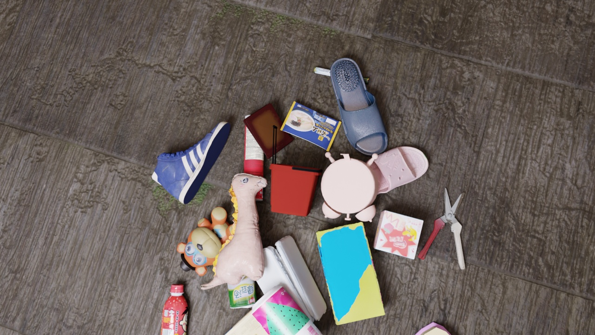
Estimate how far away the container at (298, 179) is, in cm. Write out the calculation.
Edge pixels: (276, 126), (271, 210)
True size across the line of sight ≈ 20.3 cm
Size in the image = √((276 − 271)² + (210 − 126)²) = 84 px
Focal length ≈ 430 px
Depth = focal length × true size ÷ size in the image = 430 × 20.3 ÷ 84 = 103.9 cm
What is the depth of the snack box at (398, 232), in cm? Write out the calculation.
Edge pixels: (377, 228), (419, 239)
True size across the line of sight ≈ 10.5 cm
Size in the image = √((419 − 377)² + (239 − 228)²) = 43 px
Depth = focal length × true size ÷ size in the image = 430 × 10.5 ÷ 43 = 105.0 cm
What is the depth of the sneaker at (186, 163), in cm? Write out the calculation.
Edge pixels: (226, 121), (179, 201)
True size across the line of sight ≈ 23.7 cm
Size in the image = √((226 − 179)² + (201 − 121)²) = 93 px
Depth = focal length × true size ÷ size in the image = 430 × 23.7 ÷ 93 = 109.6 cm
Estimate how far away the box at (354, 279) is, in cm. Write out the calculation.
Edge pixels: (340, 226), (361, 320)
True size across the line of sight ≈ 22.9 cm
Size in the image = √((361 − 340)² + (320 − 226)²) = 96 px
Depth = focal length × true size ÷ size in the image = 430 × 22.9 ÷ 96 = 102.6 cm
